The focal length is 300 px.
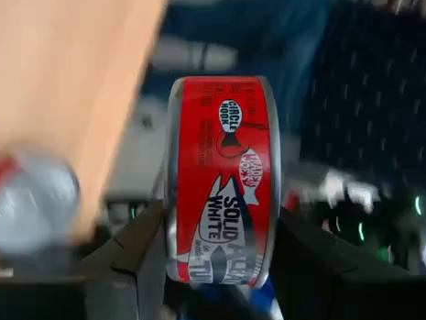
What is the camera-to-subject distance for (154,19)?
32.4 centimetres

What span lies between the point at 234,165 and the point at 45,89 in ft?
0.73

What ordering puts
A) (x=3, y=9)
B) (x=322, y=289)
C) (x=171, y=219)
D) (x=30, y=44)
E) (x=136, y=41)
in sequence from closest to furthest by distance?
(x=322, y=289), (x=171, y=219), (x=3, y=9), (x=30, y=44), (x=136, y=41)

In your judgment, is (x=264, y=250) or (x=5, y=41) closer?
(x=264, y=250)

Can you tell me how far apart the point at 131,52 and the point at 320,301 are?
307 millimetres

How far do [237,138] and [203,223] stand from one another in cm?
2.7

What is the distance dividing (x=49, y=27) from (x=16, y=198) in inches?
5.45

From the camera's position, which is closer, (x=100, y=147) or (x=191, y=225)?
(x=191, y=225)

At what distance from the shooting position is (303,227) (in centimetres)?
8.3

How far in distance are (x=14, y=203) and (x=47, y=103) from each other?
0.09m

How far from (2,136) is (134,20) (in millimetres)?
172

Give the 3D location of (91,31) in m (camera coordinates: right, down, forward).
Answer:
(-0.111, -0.116, 0.260)

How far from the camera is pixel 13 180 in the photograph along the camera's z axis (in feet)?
0.68

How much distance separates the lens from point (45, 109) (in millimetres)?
247

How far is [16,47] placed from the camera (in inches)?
8.22

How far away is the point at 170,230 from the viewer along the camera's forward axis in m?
0.09

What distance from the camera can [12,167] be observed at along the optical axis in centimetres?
21.1

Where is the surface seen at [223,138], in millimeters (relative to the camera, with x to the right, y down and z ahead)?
(3, -6, 89)

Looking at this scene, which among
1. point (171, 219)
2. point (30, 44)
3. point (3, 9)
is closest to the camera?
point (171, 219)

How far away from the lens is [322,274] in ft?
0.21

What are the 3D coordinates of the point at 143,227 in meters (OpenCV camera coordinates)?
(-0.019, 0.018, 0.079)

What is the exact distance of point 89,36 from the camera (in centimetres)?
26.2

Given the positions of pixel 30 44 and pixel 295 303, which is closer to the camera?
pixel 295 303
